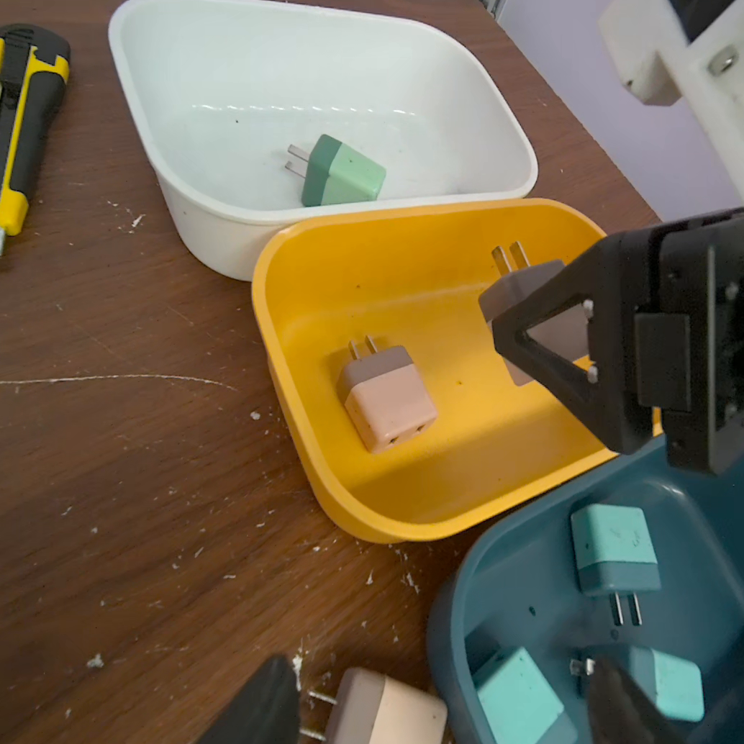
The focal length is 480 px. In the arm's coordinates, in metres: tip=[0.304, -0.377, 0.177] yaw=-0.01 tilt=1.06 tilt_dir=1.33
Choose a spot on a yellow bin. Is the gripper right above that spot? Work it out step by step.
Yellow bin: pixel (388, 275)
Where the gripper would land: (309, 687)
Error right in the image ≈ 0.018 m
Error up in the image ≈ 0.209 m
Image right, in the arm's axes = (cos(yaw), sin(yaw)) = (cos(-0.01), sin(-0.01)) = (1.000, -0.010)
Image up, in the arm's axes = (-sin(yaw), cos(yaw)) = (0.010, 1.000)
Move = error right * image right + error up * image up = 0.018 * (1.000, -0.010) + 0.209 * (0.010, 1.000) = (0.020, 0.209) m
Goal = tip + move = (0.304, -0.377) + (0.020, 0.209) = (0.324, -0.168) m
Length of the move = sqrt(0.020^2 + 0.209^2) = 0.210 m
Lined up (within 0.02 m)? 0.210 >= 0.02, so no
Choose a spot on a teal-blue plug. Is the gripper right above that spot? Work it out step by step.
Teal-blue plug: pixel (614, 551)
Where the gripper would land: (309, 687)
Error right in the image ≈ 0.159 m
Error up in the image ≈ 0.062 m
Image right, in the arm's axes = (cos(yaw), sin(yaw)) = (cos(-0.01), sin(-0.01)) = (1.000, -0.010)
Image up, in the arm's axes = (-sin(yaw), cos(yaw)) = (0.010, 1.000)
Move = error right * image right + error up * image up = 0.159 * (1.000, -0.010) + 0.062 * (0.010, 1.000) = (0.160, 0.060) m
Goal = tip + move = (0.304, -0.377) + (0.160, 0.060) = (0.464, -0.317) m
Length of the move = sqrt(0.160^2 + 0.060^2) = 0.171 m
Lined up (within 0.02 m)? 0.171 >= 0.02, so no
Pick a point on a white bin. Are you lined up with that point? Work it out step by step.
White bin: pixel (245, 77)
Where the gripper would land: (309, 687)
Error right in the image ≈ -0.093 m
Error up in the image ≈ 0.339 m
Image right, in the arm's axes = (cos(yaw), sin(yaw)) = (cos(-0.01), sin(-0.01)) = (1.000, -0.010)
Image up, in the arm's axes = (-sin(yaw), cos(yaw)) = (0.010, 1.000)
Move = error right * image right + error up * image up = -0.093 * (1.000, -0.010) + 0.339 * (0.010, 1.000) = (-0.090, 0.340) m
Goal = tip + move = (0.304, -0.377) + (-0.090, 0.340) = (0.214, -0.037) m
Length of the move = sqrt((-0.090)^2 + 0.340^2) = 0.352 m
Lined up (within 0.02 m)? 0.352 >= 0.02, so no
